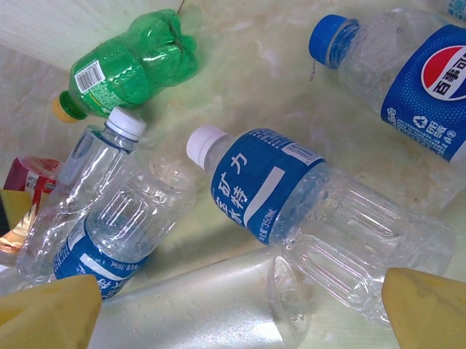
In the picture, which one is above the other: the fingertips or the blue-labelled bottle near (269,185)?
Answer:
the blue-labelled bottle near (269,185)
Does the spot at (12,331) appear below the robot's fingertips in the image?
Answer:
yes
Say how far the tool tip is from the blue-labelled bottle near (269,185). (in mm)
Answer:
66
